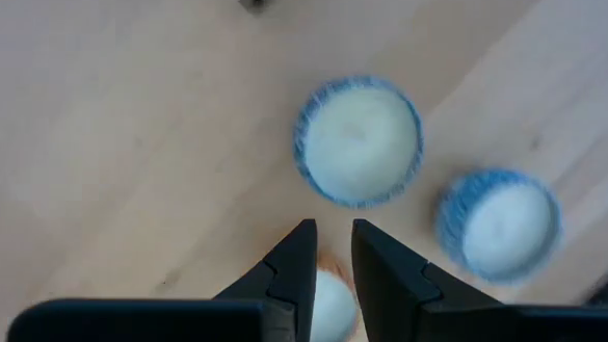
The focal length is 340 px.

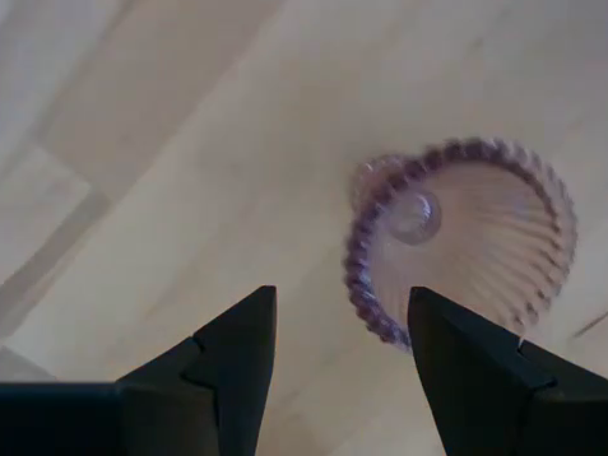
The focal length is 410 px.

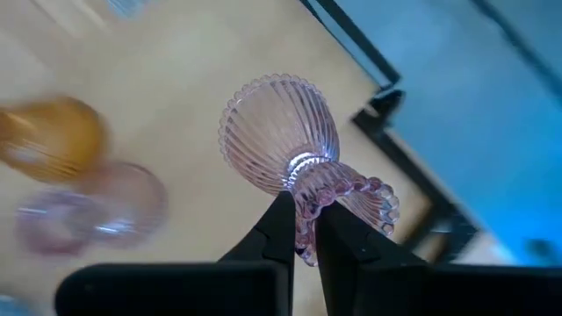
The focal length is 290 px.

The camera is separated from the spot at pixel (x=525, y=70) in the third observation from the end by 19cm.
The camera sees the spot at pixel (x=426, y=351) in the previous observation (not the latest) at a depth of 9cm.
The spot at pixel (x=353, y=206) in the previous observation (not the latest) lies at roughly 20cm from the camera.
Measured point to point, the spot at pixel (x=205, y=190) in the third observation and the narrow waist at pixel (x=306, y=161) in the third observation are 15cm apart.
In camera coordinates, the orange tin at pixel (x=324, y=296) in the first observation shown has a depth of 17cm.
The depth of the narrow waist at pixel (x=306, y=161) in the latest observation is 13cm.
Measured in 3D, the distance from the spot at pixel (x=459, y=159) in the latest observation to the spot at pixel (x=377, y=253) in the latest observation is 150cm.
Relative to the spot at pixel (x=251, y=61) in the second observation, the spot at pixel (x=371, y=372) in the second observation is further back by 5cm.
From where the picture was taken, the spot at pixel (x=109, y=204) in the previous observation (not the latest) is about 20cm away.
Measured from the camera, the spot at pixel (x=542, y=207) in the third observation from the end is 18cm away.
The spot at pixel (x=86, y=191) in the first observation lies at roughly 18cm from the camera.
